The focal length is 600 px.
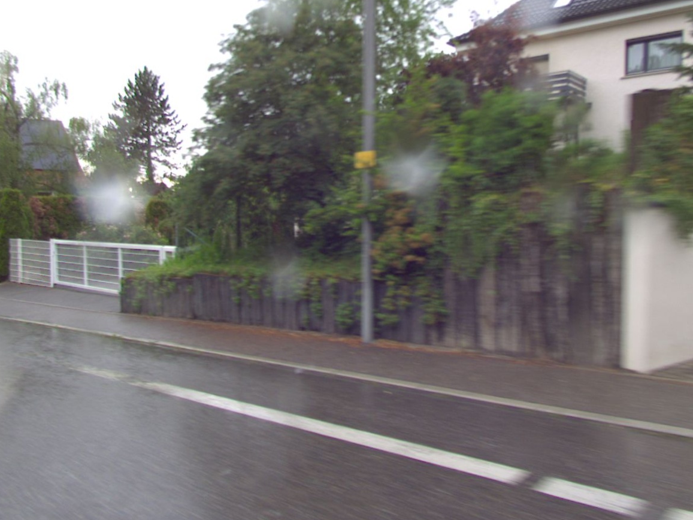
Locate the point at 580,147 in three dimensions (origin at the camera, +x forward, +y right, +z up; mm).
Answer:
(6530, 2574, 1207)

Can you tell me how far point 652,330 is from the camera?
583 centimetres

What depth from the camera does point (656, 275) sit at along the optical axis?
229 inches

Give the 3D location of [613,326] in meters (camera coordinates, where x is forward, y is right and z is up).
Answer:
(6.11, 2.71, -0.66)

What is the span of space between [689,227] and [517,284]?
5.85 feet

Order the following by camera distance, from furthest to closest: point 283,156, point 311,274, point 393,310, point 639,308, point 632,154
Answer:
point 283,156 > point 311,274 > point 393,310 > point 632,154 > point 639,308

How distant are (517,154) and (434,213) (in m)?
1.19

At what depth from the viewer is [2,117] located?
29.6m

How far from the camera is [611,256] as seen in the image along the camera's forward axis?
20.0ft

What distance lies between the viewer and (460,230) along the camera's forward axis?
23.3 feet

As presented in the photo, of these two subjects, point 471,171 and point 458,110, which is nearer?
point 471,171

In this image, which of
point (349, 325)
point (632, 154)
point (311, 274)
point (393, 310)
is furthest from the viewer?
point (311, 274)

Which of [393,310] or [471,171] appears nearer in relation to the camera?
[471,171]

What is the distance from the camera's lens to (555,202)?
6.49 meters

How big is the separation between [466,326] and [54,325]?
28.4 ft

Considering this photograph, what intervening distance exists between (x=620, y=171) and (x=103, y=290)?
13513mm

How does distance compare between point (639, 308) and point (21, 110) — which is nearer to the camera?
point (639, 308)

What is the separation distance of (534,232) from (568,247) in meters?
0.42

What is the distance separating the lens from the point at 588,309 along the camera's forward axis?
627cm

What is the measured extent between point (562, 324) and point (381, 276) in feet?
8.12

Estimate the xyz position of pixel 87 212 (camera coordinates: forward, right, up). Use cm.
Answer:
(2371, -1030, 184)

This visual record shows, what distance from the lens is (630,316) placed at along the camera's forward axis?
6013 millimetres

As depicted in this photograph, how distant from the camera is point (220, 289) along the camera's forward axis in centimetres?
1039
